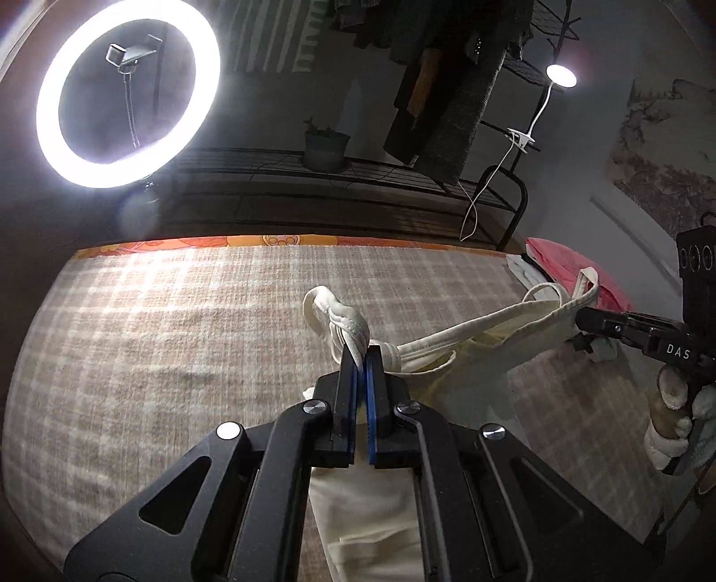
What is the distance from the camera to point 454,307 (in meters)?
0.346

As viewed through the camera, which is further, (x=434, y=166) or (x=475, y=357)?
(x=434, y=166)

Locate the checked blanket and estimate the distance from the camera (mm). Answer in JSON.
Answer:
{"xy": [179, 340], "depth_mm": 228}

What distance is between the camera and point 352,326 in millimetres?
123

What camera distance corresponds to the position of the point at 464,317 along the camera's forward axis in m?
0.335

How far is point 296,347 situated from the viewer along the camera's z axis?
256 millimetres

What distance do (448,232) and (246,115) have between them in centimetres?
111.3

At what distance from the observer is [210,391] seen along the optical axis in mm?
200

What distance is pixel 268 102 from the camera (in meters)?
1.010

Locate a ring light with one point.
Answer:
(128, 92)

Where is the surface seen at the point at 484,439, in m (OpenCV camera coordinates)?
(0.035, 0.044, 0.062)

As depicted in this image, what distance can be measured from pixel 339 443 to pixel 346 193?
51.36 inches

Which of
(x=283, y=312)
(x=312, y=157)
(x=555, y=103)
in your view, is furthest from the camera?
(x=555, y=103)

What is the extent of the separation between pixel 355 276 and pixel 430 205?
3.894 ft

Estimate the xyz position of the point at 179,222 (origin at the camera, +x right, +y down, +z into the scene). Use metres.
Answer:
(-0.657, -0.221, 0.836)

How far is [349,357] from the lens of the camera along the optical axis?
0.362 ft

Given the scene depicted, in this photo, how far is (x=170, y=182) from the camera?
930 millimetres

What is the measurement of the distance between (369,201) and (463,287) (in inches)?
37.92

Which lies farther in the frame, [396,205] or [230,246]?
[396,205]
